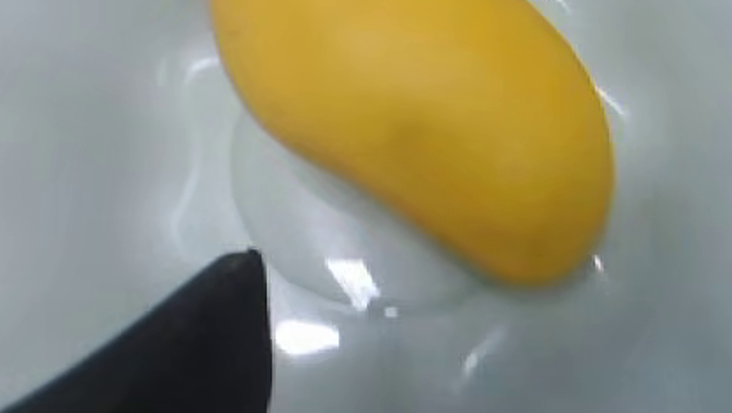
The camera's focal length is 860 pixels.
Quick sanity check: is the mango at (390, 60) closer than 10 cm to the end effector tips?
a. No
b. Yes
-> b. Yes
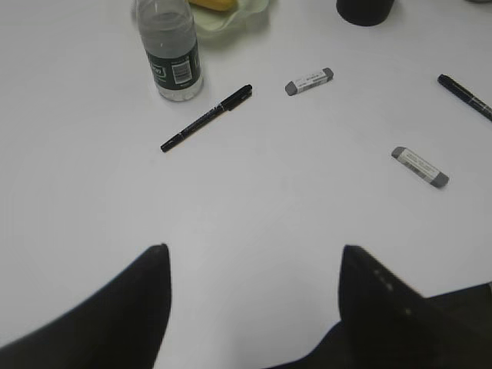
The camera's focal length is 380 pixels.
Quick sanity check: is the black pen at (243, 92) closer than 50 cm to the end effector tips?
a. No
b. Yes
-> b. Yes
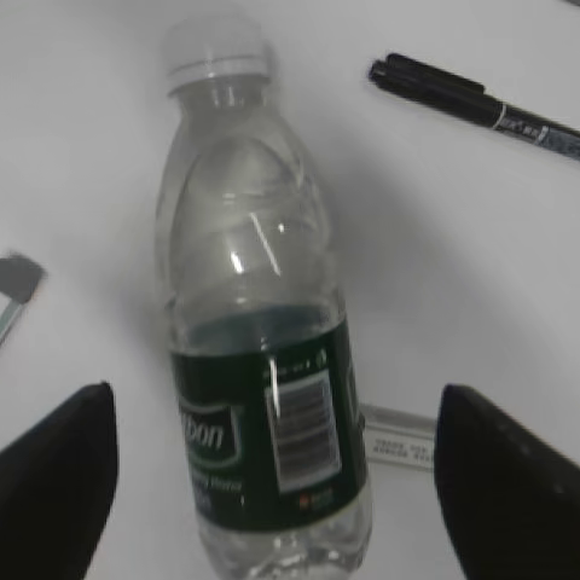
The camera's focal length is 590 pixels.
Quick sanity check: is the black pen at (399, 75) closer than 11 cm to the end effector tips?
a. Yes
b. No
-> b. No
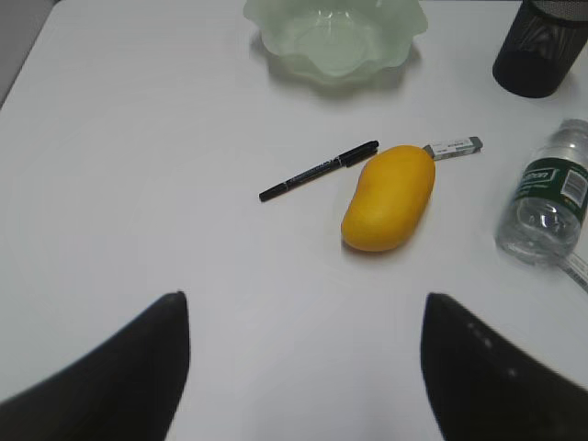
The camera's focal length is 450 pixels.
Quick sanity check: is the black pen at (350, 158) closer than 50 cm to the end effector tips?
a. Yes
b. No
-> a. Yes
